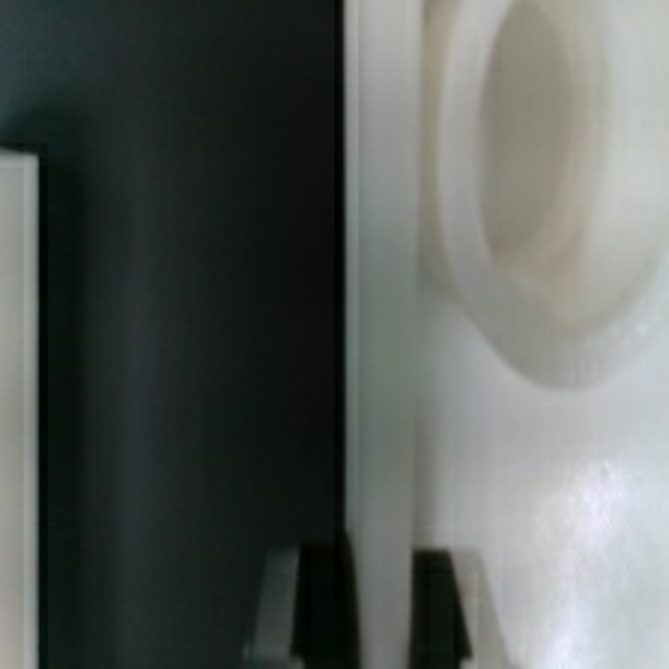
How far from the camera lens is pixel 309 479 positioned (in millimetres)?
173

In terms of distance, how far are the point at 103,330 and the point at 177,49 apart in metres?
0.062

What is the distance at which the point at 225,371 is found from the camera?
17.1 cm

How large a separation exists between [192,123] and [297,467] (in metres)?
0.077

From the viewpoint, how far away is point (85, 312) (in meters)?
0.170

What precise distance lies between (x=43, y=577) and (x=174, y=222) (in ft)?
0.310

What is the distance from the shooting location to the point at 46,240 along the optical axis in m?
0.167

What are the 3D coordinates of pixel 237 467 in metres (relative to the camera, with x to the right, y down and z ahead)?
(-0.038, 0.029, 0.174)

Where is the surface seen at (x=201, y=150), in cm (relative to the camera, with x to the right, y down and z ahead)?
(-4.7, -3.5, 16.3)

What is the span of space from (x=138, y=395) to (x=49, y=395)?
33 mm

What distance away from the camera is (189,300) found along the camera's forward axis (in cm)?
16.8

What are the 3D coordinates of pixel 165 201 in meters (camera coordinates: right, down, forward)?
(-0.061, -0.025, 0.165)

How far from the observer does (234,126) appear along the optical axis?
16.2 cm

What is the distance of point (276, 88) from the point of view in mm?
160

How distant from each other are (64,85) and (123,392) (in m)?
0.063

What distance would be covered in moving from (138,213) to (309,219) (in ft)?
0.196

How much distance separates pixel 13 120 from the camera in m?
0.164

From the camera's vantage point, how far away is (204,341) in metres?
0.170
